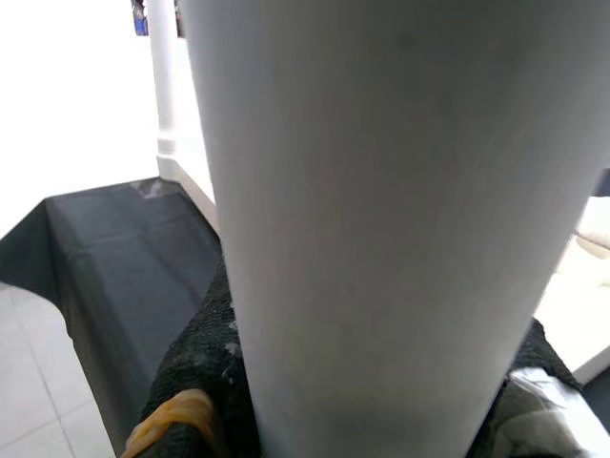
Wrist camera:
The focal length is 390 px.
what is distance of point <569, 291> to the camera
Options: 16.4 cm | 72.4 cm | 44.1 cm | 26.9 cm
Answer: 26.9 cm
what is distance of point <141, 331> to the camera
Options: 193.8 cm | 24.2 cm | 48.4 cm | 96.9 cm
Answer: 24.2 cm
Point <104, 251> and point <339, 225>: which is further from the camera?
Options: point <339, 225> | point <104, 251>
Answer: point <104, 251>
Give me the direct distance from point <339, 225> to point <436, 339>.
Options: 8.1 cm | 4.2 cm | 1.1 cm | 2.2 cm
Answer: 2.2 cm
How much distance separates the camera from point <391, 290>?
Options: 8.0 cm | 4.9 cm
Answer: 4.9 cm
